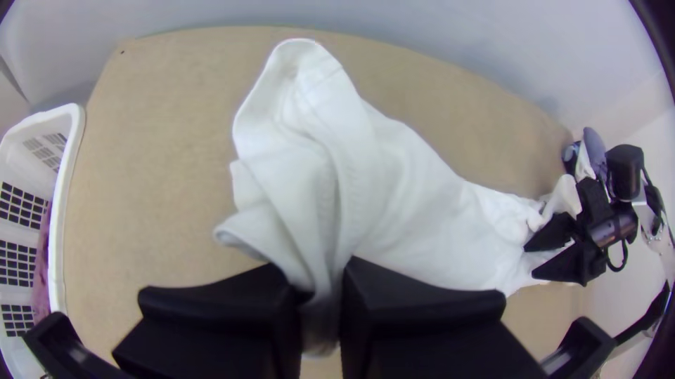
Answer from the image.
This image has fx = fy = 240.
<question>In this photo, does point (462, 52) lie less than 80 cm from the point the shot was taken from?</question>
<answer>yes</answer>
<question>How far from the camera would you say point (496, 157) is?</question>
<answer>29.8 cm</answer>
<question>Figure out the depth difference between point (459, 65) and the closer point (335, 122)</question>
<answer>24.8 cm</answer>
